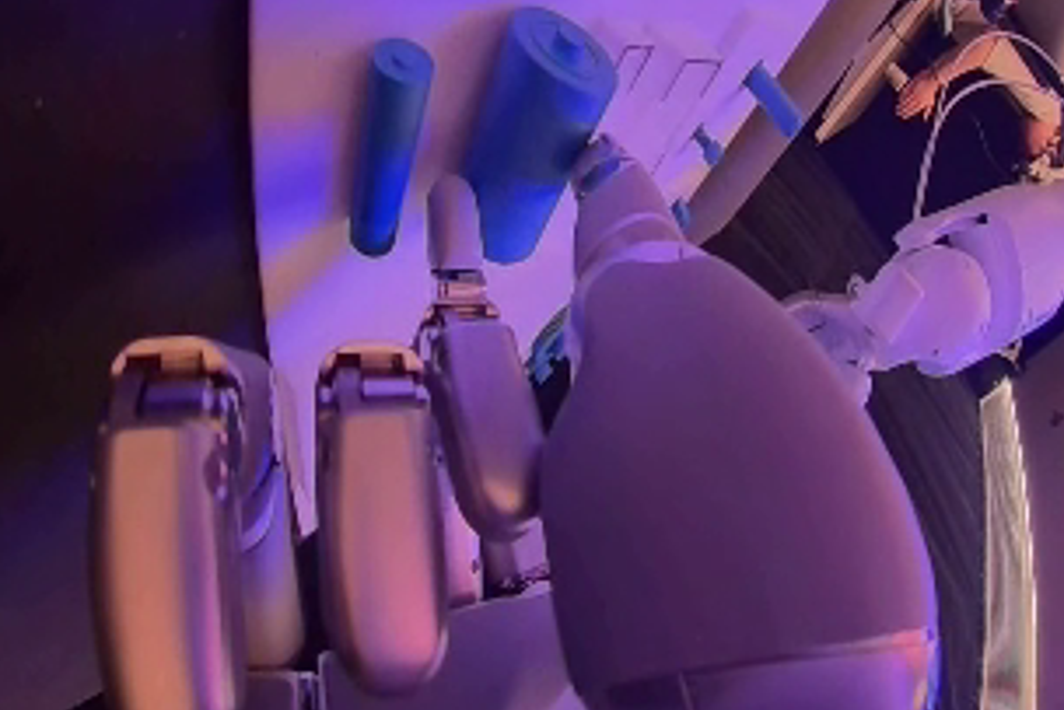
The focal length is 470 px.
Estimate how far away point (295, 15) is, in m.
0.078
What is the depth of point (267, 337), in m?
0.136
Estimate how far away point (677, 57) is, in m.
0.161
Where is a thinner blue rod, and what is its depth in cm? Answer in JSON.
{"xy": [390, 141], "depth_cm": 9.9}
